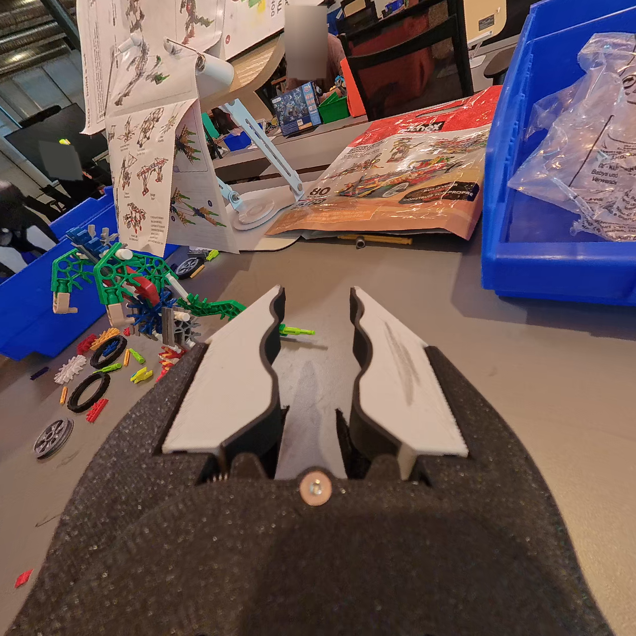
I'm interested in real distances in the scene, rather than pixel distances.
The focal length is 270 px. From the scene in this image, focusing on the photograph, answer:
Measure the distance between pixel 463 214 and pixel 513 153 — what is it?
0.189ft

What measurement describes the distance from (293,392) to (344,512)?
6.13 inches

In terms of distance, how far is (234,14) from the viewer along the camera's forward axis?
221 millimetres

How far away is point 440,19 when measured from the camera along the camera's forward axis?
0.849m

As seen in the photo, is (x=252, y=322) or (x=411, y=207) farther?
(x=411, y=207)

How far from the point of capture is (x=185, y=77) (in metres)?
0.232

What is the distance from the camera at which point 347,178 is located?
38.9 centimetres

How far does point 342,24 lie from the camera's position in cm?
258.2

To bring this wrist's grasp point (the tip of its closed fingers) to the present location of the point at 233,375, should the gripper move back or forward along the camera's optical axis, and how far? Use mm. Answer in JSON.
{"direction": "back", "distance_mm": 71}

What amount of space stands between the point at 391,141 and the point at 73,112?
23.127 ft

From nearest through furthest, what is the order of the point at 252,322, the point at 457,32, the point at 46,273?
1. the point at 252,322
2. the point at 46,273
3. the point at 457,32

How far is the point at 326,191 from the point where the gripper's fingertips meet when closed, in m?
0.288

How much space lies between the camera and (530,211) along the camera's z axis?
0.725ft

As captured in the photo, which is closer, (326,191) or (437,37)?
(326,191)

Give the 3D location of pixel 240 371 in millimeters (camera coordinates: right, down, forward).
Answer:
(-24, 17, 82)

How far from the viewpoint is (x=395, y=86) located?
1.088 metres

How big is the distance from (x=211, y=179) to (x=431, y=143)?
0.288 metres

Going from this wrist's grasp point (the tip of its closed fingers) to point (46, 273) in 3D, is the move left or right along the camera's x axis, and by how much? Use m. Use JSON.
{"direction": "left", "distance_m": 0.342}

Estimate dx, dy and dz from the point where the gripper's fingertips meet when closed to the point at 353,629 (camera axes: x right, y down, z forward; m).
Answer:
(0.004, 0.058, -0.116)

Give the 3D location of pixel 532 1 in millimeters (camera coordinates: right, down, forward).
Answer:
(1151, -1696, 1431)

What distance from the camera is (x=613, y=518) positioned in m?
0.108

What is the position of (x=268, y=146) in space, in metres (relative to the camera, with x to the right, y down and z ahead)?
(-0.060, -0.208, 0.323)

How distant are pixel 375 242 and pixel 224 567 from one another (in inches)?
10.85

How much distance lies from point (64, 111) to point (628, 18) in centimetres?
726.9

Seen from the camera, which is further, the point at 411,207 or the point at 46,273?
the point at 46,273

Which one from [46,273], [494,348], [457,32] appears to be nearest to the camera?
[494,348]

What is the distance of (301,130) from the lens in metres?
1.897
